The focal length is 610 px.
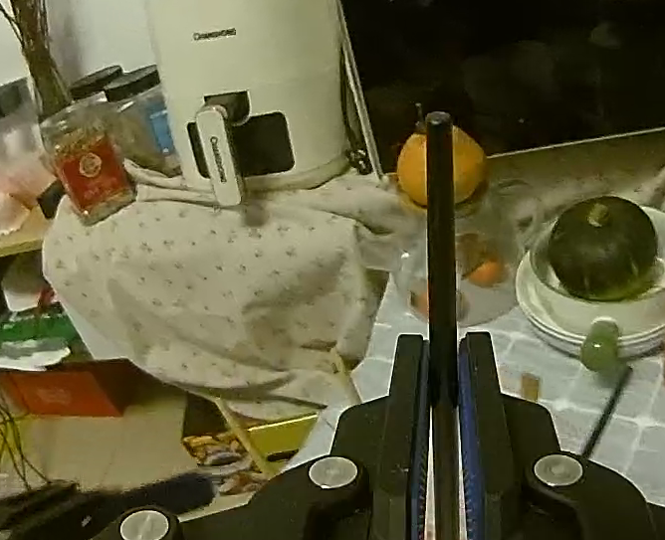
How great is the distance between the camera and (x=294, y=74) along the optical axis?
2.234ft

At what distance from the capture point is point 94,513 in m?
0.243

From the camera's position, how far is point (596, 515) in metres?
0.072

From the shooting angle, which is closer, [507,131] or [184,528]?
[184,528]

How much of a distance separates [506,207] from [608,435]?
0.258 metres

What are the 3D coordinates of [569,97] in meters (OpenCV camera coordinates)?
(0.238, -0.173, 0.568)

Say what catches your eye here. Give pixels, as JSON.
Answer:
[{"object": "black chopstick", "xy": [441, 234]}]

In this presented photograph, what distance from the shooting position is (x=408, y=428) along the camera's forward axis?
96 mm

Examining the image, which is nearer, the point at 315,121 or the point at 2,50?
the point at 315,121

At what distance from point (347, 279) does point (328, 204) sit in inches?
3.59

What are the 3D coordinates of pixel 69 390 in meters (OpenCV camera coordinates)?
(-0.514, 0.240, 1.097)

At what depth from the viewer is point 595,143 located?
624 millimetres

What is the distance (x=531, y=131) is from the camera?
1.958 feet

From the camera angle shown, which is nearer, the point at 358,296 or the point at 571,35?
the point at 571,35

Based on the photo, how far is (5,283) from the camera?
39.31 inches

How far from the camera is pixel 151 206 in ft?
2.632

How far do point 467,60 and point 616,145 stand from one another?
8.24 inches

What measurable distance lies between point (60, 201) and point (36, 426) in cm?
54.2
